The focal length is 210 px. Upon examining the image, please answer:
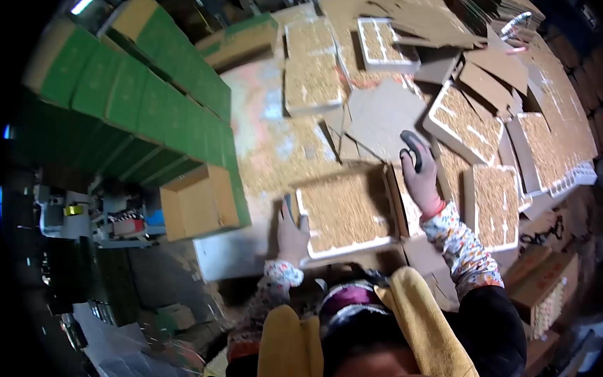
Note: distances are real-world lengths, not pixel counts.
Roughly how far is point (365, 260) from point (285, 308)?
43.5 centimetres

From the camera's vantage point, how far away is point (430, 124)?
0.526m

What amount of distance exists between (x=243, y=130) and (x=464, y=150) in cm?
75.4

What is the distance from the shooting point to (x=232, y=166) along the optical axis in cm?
68.9

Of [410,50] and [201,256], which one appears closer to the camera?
[410,50]

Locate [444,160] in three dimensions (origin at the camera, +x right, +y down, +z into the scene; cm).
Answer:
(41.7, -8.3, 51.2)

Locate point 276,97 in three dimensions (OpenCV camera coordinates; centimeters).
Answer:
(-10.0, -33.9, 73.6)

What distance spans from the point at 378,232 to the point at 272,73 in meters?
0.699

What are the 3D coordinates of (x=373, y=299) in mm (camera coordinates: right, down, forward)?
(112, 181, 293)

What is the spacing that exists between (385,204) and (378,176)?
76mm

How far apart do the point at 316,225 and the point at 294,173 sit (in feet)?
0.700

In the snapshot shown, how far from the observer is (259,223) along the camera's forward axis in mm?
688

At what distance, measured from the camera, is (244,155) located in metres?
0.726

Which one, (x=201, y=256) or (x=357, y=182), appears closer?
(x=357, y=182)

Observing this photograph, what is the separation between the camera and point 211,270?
697 millimetres

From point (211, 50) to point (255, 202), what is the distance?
26.82 inches

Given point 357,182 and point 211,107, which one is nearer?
point 357,182

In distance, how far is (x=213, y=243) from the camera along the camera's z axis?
2.355 feet

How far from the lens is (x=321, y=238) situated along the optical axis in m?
0.521

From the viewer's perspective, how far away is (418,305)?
0.640 ft

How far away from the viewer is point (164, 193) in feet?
1.939
